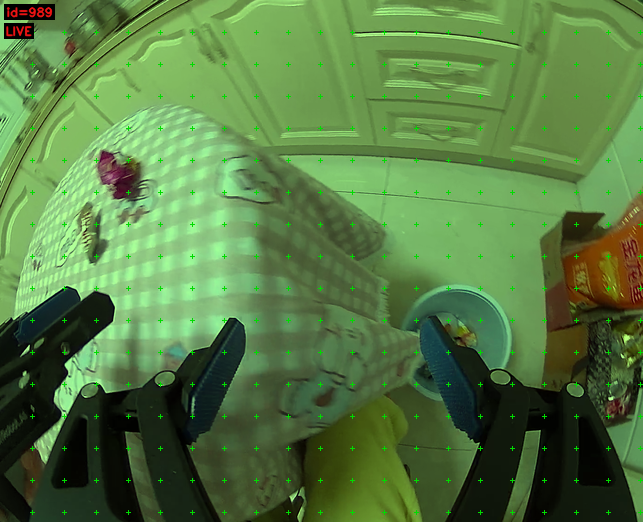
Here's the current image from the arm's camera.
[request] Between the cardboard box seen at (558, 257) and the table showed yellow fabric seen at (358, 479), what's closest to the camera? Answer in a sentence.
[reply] Pretty sure it's the table showed yellow fabric.
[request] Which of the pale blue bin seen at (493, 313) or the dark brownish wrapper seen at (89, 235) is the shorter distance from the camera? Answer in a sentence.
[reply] I'd say the dark brownish wrapper.
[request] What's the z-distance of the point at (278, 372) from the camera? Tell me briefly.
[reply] 16.7 cm.
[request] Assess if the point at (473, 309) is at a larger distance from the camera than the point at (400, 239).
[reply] no
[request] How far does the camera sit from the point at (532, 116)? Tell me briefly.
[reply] Around 57.2 cm.
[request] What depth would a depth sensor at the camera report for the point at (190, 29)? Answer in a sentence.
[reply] That's 53.7 cm.
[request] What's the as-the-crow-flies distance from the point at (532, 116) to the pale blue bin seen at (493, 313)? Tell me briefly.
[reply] Around 57.3 cm, point to point.
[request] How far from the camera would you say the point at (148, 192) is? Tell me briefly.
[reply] Roughly 22.7 cm from the viewpoint.
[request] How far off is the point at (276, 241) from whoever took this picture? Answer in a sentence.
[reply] Its depth is about 20.0 cm.
